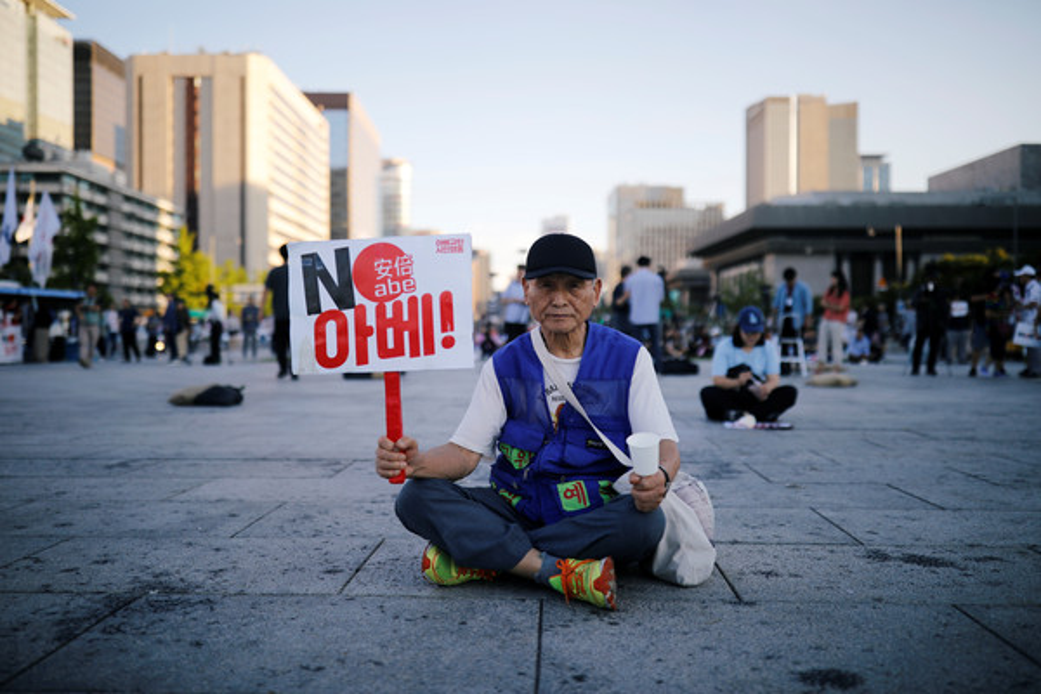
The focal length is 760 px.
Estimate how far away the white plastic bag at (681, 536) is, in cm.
264.8
